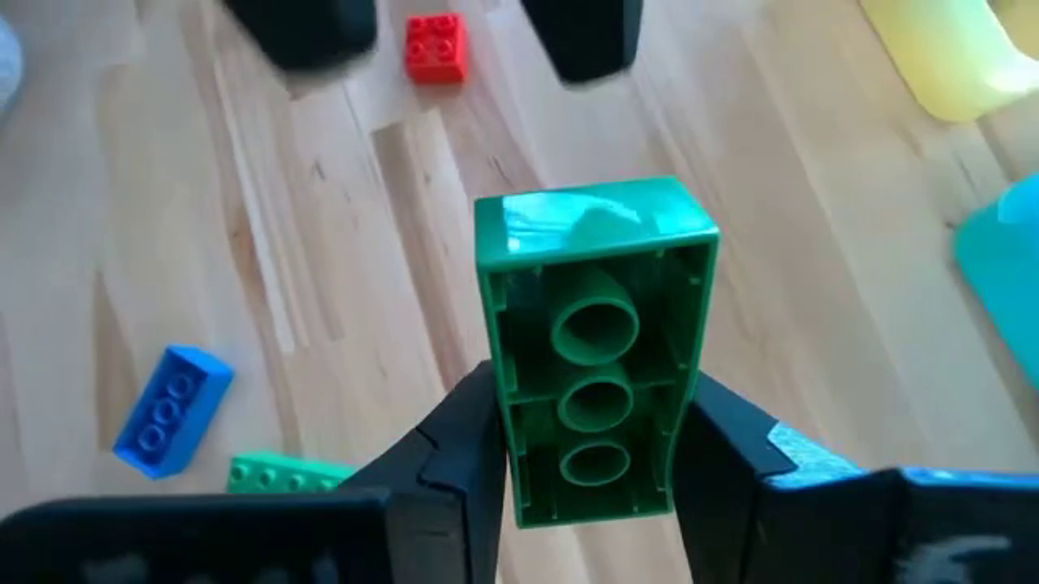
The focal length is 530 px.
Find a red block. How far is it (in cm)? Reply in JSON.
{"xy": [434, 41], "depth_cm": 30.3}
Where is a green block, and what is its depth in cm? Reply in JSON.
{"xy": [596, 252], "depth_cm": 6.8}
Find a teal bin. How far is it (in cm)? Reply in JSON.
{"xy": [997, 236], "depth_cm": 23.2}
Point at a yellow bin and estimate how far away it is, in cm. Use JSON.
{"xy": [968, 72], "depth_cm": 23.6}
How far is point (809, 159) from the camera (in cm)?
28.3
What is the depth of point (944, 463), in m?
0.254
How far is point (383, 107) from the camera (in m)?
0.321
